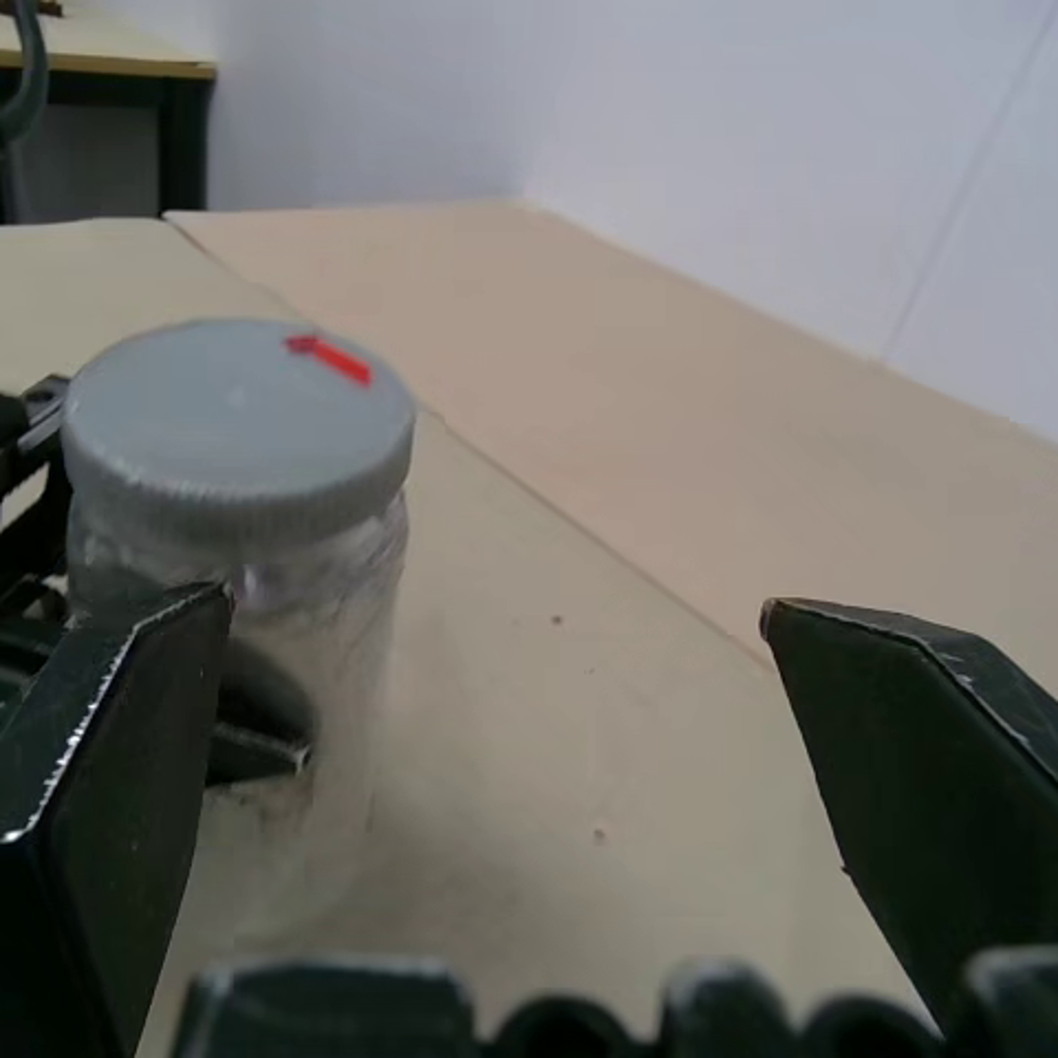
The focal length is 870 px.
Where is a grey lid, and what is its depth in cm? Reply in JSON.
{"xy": [228, 430], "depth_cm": 13.0}
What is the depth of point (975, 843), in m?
0.067
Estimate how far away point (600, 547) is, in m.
0.396
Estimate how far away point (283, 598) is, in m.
0.136
